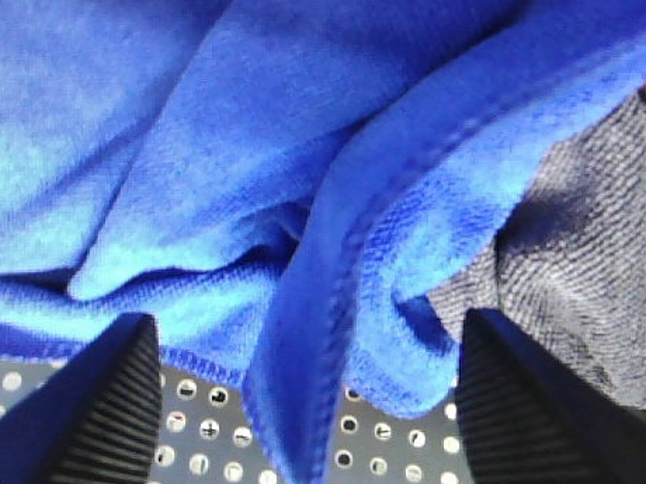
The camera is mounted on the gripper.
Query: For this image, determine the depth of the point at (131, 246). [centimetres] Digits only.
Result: 15.1
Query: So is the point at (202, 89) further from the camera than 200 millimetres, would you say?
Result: no
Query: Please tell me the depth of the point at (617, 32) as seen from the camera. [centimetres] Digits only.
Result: 8.5
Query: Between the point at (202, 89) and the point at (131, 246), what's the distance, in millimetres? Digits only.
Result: 45
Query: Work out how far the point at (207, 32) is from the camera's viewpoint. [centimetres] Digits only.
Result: 12.3
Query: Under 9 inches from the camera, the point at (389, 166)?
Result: yes
